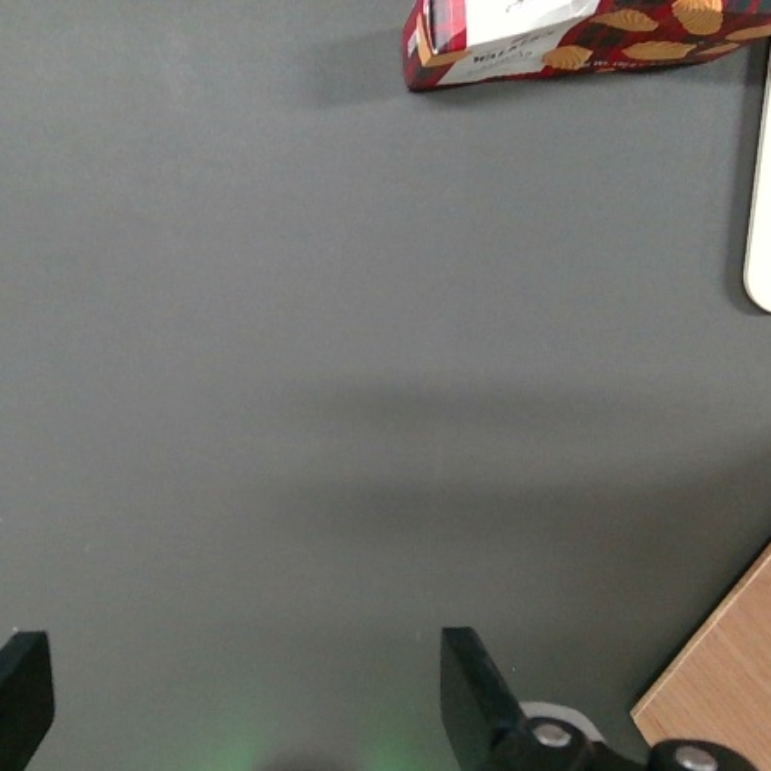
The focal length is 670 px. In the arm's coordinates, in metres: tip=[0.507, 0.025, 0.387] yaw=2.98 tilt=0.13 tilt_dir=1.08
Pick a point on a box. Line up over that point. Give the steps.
Box: at (577, 40)
Going straight down, the gripper lands at: (292, 351)
Offset right in the picture ~ 0.182 m
Offset up in the picture ~ 0.207 m
Picture right, in the arm's axes = (cos(yaw), sin(yaw)) = (cos(2.98), sin(2.98)) = (-0.987, 0.161)
Picture up, in the arm's axes = (-sin(yaw), cos(yaw)) = (-0.161, -0.987)
Move = offset right * picture right + offset up * picture up = 0.182 * (-0.987, 0.161) + 0.207 * (-0.161, -0.987) = (-0.213, -0.175) m
New position = tip + move = (0.507, 0.025) + (-0.213, -0.175) = (0.294, -0.150) m
Length of the move = sqrt((-0.213)**2 + (-0.175)**2) = 0.276 m
Lined up before the move (within 0.02 m)? 0.276 >= 0.02, so no
